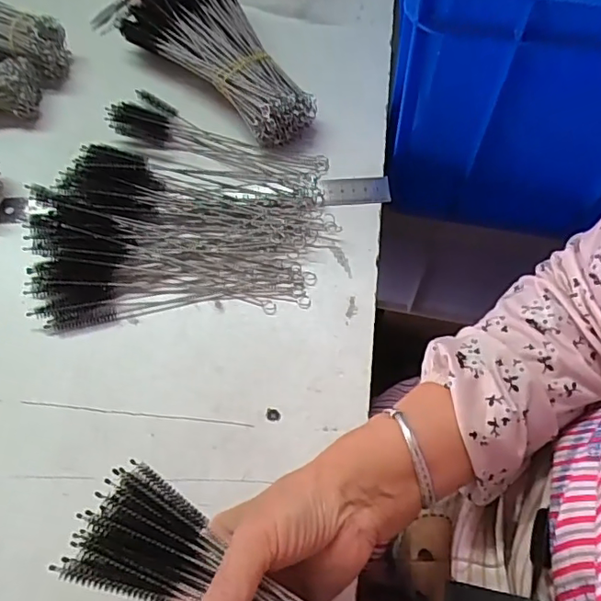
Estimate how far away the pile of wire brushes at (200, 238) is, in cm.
43.6
